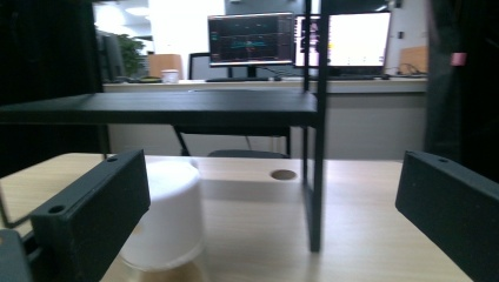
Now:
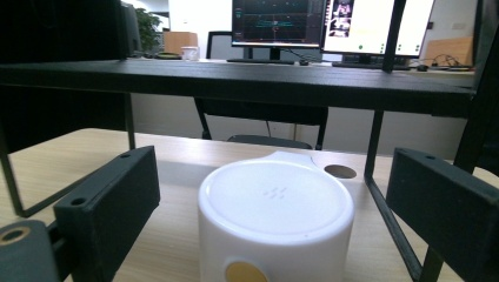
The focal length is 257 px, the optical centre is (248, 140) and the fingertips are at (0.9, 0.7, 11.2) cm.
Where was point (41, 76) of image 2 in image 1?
[25, 113]
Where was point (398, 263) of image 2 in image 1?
[302, 239]
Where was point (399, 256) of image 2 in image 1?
[304, 234]
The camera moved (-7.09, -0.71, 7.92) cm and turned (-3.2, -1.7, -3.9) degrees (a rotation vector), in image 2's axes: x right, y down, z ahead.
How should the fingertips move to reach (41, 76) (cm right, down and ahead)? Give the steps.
Same point in image 1: (25, 113)
Lens distortion: small
With the camera's turn undone = (25, 113) rotated by (3.2, 1.7, 3.9) degrees = (39, 85)
Parallax in y = 85 - 76 = 9 px, too small to triangulate
Depth ~ 24.7 cm
Right of the camera ~ -20.1 cm
Down from the camera ~ -6.2 cm
Offset = (right, down, depth) - fingertips = (-20.1, -6.2, 24.7) - (0.9, 0.7, 11.2) = (-21.0, -6.9, 13.5) cm
Would the fingertips close on that exact spot? no
